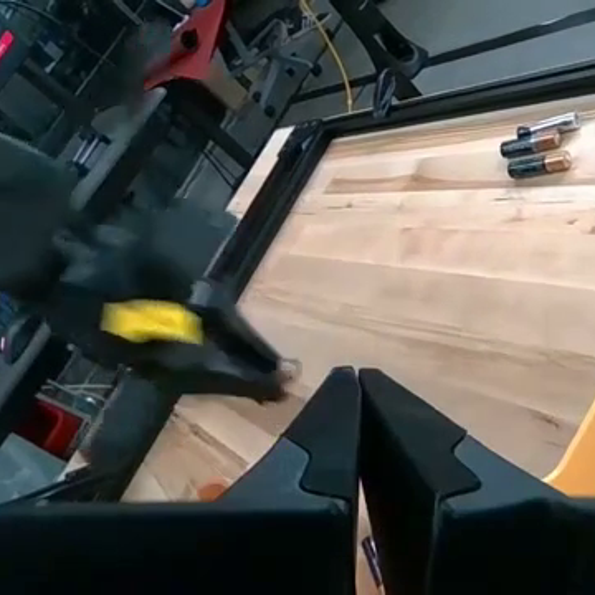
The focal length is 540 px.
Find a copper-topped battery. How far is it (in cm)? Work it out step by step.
Position in the image: (536, 166)
Edge pixels: (507, 170), (571, 160)
Size in pixels = sqrt((571 - 507)^2 + (170 - 160)^2) = 65 px
Physical size ≈ 5.0 cm
Depth = focal length * physical size / size in pixels = 540 * 5.0 / 65 = 41.5 cm
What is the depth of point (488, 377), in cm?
37.6
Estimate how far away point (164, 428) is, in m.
0.637
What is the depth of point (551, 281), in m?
0.383
